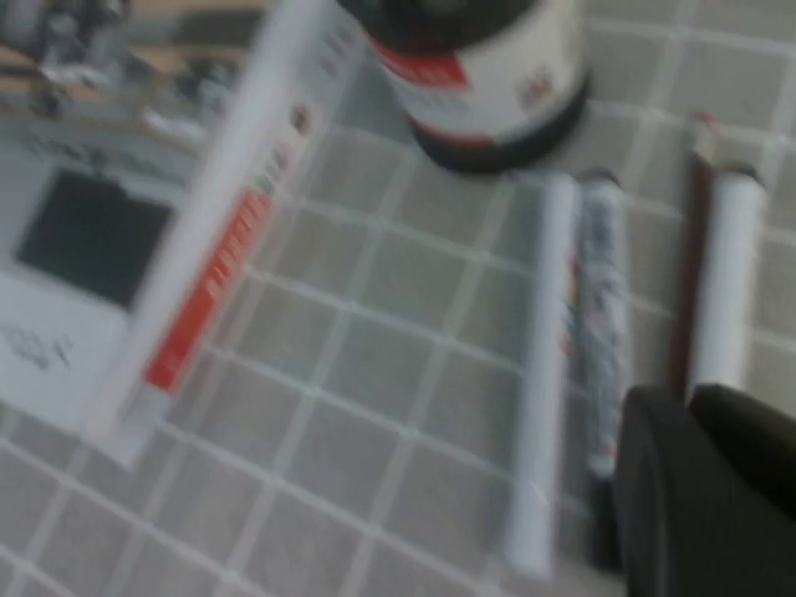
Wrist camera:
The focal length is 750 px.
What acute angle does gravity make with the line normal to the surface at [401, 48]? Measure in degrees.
86

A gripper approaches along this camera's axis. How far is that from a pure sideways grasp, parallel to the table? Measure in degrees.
61

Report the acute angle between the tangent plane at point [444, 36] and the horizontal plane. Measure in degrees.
85

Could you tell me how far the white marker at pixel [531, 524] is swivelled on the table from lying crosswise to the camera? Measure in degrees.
81

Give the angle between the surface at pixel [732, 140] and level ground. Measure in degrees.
0

